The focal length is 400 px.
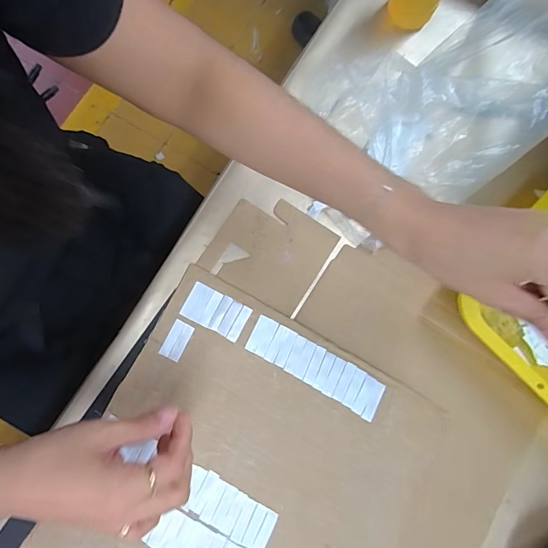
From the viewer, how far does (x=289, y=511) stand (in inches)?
14.71

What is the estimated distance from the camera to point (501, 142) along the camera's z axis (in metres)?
0.362

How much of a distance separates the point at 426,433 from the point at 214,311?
0.224 meters

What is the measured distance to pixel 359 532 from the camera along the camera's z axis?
38.3 centimetres

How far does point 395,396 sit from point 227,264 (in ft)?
0.662

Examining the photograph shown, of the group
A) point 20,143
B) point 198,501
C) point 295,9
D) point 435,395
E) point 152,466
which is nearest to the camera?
point 20,143

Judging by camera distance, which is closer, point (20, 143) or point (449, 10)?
point (20, 143)

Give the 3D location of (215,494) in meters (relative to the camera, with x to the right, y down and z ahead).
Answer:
(-0.055, 0.194, 0.368)

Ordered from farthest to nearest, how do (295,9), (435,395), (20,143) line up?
(295,9) → (435,395) → (20,143)

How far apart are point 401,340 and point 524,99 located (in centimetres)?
23.5

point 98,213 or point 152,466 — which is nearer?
point 152,466

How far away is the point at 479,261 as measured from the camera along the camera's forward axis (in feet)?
0.852

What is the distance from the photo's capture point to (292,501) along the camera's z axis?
375mm

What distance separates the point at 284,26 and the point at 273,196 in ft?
3.663

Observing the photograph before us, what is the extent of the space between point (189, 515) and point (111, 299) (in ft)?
0.818

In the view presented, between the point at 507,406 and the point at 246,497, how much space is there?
256 mm

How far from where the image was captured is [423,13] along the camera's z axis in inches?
17.01

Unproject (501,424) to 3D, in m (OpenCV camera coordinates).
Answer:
(0.205, 0.135, 0.410)

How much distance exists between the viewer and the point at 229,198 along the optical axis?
0.409 metres

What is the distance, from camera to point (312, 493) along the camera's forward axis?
0.378m

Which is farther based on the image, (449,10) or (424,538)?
(449,10)

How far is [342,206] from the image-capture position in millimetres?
309

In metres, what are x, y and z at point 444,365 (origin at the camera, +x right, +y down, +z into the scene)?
(0.160, 0.084, 0.415)
